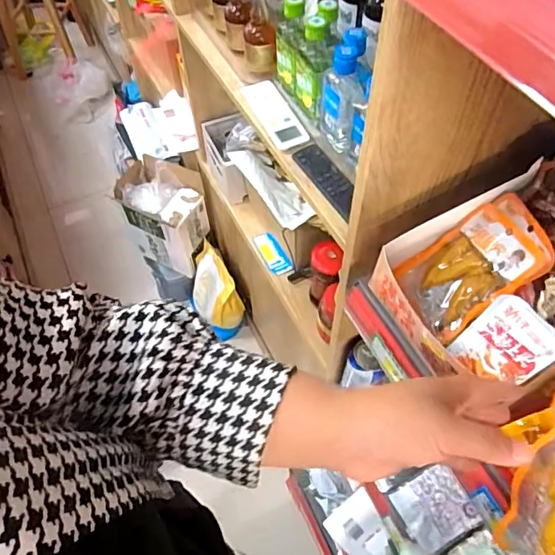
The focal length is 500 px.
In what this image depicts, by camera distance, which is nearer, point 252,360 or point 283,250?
point 252,360

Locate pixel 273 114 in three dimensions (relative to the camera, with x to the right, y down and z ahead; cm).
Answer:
(-0.6, -22.8, 69.5)

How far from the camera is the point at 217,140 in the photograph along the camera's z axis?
42.47 inches

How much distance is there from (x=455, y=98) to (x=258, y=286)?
1000 millimetres

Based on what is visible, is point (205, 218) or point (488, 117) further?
point (205, 218)

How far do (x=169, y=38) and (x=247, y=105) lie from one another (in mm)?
582

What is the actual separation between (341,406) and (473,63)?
12.02 inches

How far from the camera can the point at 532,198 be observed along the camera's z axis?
0.538 m

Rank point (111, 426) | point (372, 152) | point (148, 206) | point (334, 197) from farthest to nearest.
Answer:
point (148, 206) > point (334, 197) > point (372, 152) > point (111, 426)

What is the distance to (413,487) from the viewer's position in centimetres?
78.8

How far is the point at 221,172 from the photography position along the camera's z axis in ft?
3.562

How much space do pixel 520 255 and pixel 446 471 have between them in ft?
1.389

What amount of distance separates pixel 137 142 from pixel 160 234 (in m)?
0.311

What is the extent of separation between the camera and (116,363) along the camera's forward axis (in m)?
0.336

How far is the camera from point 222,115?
41.91 inches

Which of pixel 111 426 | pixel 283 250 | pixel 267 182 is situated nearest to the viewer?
pixel 111 426

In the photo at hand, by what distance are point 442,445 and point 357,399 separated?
0.188 ft

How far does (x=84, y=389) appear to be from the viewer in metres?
0.331

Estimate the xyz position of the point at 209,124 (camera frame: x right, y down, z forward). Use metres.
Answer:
(-0.149, -0.334, 1.077)

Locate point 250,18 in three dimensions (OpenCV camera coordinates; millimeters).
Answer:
(-41, -380, 724)

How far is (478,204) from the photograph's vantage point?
53.5 centimetres

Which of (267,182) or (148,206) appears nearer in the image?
(267,182)

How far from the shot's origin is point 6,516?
19.8 cm
